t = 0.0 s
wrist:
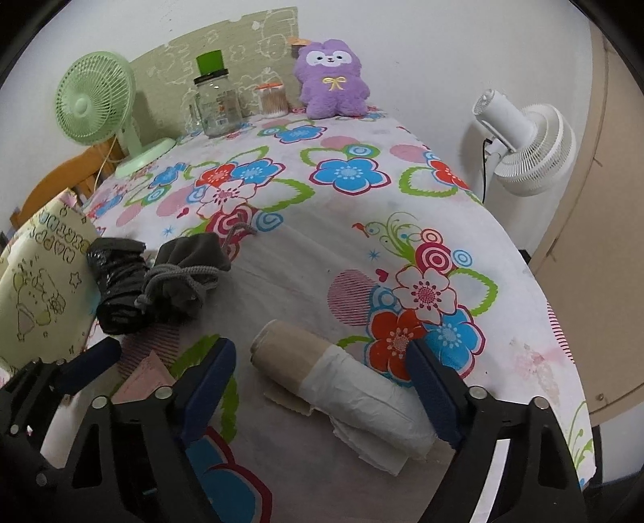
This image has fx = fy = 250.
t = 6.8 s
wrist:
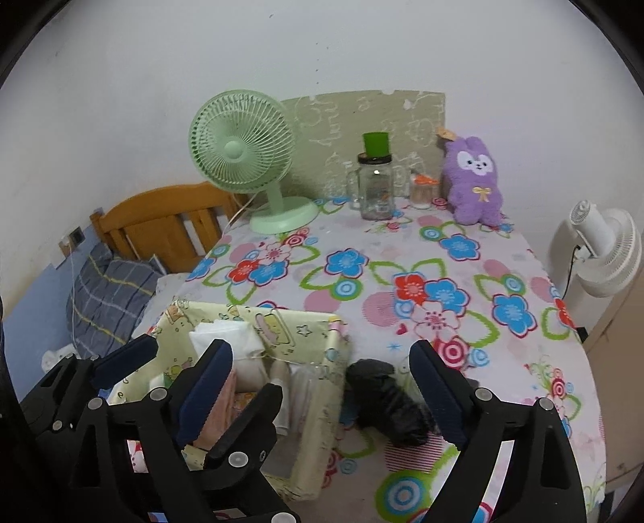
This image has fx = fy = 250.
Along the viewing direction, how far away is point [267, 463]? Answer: Approximately 18.5 cm.
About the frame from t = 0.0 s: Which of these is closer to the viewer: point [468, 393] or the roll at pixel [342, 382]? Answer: Point [468, 393] sits closer.
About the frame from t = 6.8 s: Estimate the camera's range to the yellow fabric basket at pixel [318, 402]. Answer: 15.2 cm or so.
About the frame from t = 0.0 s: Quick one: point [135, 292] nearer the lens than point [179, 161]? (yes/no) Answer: yes
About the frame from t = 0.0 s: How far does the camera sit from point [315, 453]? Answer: Looks like 9.0 cm.
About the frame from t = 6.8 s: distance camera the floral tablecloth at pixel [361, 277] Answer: Its depth is about 38.6 cm.
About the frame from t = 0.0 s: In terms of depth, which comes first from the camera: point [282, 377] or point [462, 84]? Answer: Point [282, 377] is nearer.
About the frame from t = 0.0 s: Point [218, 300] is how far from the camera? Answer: 15.0 cm.
